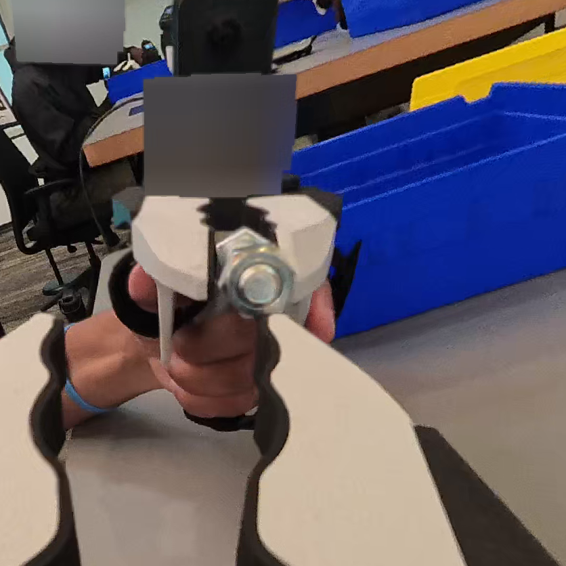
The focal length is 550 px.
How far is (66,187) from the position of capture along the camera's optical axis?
7.137ft

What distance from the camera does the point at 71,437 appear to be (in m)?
0.38

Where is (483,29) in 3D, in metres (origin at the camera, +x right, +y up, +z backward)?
(0.238, 0.315, -0.833)

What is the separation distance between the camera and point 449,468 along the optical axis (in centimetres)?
8.7

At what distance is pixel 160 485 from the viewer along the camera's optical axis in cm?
31.1

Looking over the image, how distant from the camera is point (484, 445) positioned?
30.6 centimetres

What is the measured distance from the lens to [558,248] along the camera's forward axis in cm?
45.2

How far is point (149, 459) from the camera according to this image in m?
0.34

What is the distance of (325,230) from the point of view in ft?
0.63

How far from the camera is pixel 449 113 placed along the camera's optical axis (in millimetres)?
604
